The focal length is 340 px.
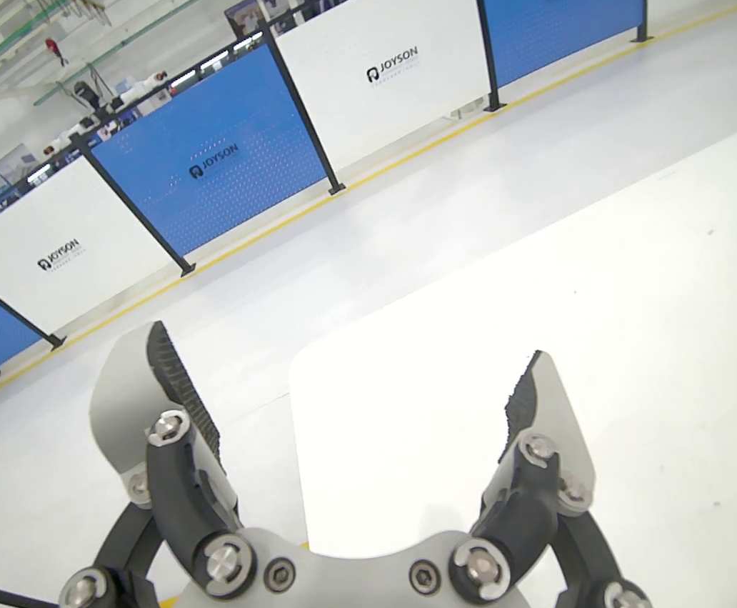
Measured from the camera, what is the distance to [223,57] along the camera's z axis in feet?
7.58

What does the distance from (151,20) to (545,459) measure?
234.40 inches

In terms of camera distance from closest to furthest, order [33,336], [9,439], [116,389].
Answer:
1. [116,389]
2. [9,439]
3. [33,336]

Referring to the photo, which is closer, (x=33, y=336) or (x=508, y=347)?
(x=508, y=347)

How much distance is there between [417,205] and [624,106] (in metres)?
1.45

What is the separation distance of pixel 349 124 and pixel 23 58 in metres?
4.51

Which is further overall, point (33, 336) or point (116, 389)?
point (33, 336)

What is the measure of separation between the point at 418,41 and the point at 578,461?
10.386 ft

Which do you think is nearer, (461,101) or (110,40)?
(461,101)

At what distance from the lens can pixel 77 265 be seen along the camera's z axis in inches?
104.28

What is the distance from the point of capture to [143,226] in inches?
105.31

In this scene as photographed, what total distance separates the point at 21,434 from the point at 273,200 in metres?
2.49

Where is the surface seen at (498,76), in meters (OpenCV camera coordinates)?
(1.044, -1.822, 2.894)

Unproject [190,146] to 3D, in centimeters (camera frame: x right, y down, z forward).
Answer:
(-129.2, -114.3, 248.1)

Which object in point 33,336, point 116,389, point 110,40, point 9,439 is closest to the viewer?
point 116,389

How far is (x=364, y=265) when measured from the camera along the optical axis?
6.527 feet

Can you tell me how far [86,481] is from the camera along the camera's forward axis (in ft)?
4.85

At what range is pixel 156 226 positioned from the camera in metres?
2.70

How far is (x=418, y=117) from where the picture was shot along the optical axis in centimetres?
290.8

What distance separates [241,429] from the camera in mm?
1386

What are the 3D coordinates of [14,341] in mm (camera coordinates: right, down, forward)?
(-3151, 305, 2705)

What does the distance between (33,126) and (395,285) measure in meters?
5.35

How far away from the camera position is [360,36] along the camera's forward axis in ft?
8.04
